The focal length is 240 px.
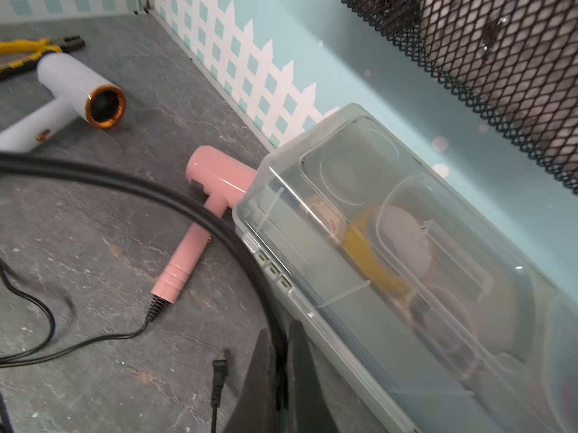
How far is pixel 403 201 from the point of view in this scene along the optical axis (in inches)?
10.75

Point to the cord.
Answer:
(159,194)

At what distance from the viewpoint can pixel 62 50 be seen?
0.445 metres

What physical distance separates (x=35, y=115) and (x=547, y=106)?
56.8cm

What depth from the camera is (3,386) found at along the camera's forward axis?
0.248m

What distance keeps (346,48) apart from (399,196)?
23.5 centimetres

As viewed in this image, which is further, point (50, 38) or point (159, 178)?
point (50, 38)

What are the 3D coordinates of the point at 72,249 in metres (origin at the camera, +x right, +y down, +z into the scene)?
(-0.302, 0.042, 0.322)

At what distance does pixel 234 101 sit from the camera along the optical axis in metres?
0.583

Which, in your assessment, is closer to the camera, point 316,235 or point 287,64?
point 316,235

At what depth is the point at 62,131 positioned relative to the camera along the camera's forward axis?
1.265ft

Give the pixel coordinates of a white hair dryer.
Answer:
(77,88)

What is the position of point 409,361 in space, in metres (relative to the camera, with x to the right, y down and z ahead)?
(0.115, 0.129, 0.244)

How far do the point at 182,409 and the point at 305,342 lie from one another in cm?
30.4

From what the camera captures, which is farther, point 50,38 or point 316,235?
point 50,38

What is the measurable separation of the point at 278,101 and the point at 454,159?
1.083 ft

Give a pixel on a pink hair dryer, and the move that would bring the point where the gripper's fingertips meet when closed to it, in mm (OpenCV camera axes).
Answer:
[214,184], offset (-117, -97, 286)

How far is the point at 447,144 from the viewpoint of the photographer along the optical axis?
0.336 m

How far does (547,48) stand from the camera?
0.128m

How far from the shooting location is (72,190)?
0.353 metres
